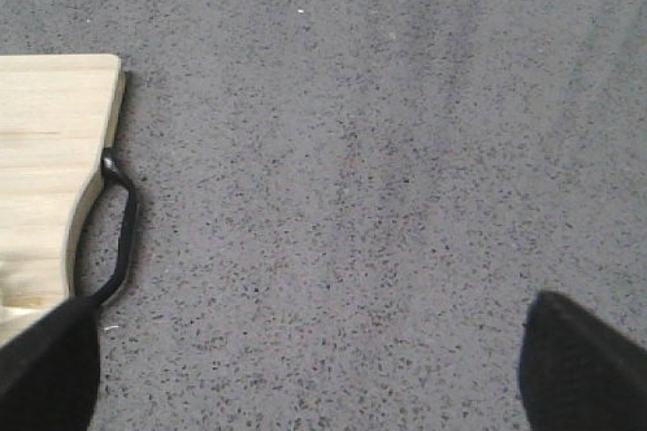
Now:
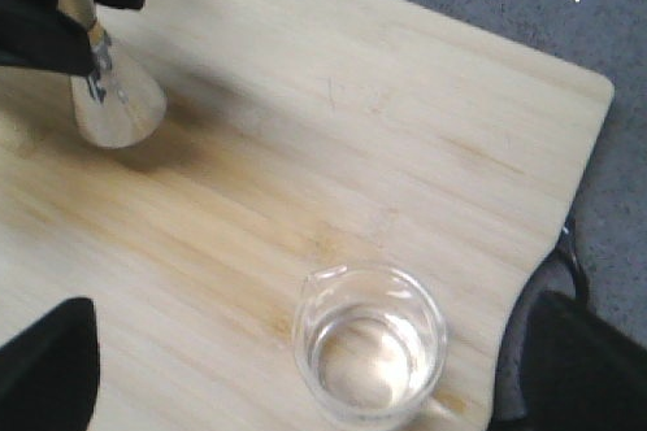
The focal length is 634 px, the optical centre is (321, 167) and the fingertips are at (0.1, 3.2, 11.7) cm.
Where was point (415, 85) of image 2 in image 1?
out of view
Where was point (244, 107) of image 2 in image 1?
out of view
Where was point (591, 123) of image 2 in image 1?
[107, 84]
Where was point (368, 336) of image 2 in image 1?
out of view
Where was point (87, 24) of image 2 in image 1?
out of view
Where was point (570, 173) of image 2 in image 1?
[98, 119]
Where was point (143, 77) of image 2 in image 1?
out of view
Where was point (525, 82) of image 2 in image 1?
[47, 76]
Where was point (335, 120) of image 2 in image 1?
out of view
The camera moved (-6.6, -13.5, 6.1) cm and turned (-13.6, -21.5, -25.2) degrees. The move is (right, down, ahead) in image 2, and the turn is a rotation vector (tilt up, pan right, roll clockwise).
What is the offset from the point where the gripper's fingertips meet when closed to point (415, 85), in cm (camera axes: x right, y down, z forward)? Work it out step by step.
In image 1: out of view, so can't triangulate
Estimated depth ≈ 32.1 cm
Right of the camera = (x − centre x) × depth ÷ focal length = (415 − 321) × 32.1 ÷ 634 = 4.8 cm
Down from the camera = (y − centre y) × depth ÷ focal length = (85 − 167) × 32.1 ÷ 634 = -4.2 cm
Offset = (right, down, depth) − fingertips = (4.8, -4.2, 32.1) − (0.1, 3.2, 11.7) = (4.7, -7.4, 20.4) cm
Between the fingers? no
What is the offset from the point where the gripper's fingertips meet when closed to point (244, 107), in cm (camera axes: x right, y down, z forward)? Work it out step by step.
In image 1: out of view, so can't triangulate
Estimated depth ≈ 31.7 cm
Right of the camera = (x − centre x) × depth ÷ focal length = (244 − 321) × 31.7 ÷ 634 = -3.9 cm
Down from the camera = (y − centre y) × depth ÷ focal length = (107 − 167) × 31.7 ÷ 634 = -3.0 cm
Offset = (right, down, depth) − fingertips = (-3.9, -3.0, 31.7) − (0.1, 3.2, 11.7) = (-4.0, -6.2, 20.0) cm
Between the fingers? no
